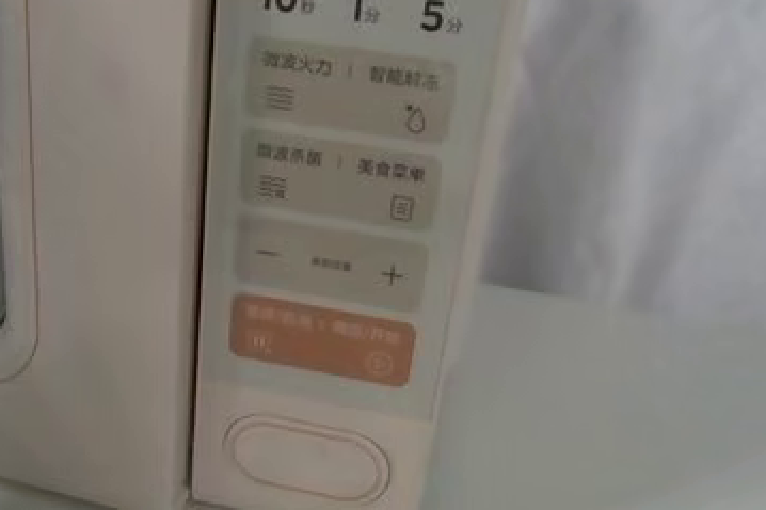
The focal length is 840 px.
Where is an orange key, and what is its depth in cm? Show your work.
Pixel: (323, 338)
Endpoints: (231, 323), (413, 357)
Size in pixels = √((413 - 231)² + (357 - 323)²) = 185 px
Actual size ≈ 5.9 cm
Distance from the camera = focal length × actual size / size in pixels = 840 × 5.9 / 185 = 26.8 cm
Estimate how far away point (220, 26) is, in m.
0.234
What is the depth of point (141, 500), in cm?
30.9
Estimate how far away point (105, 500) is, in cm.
31.4
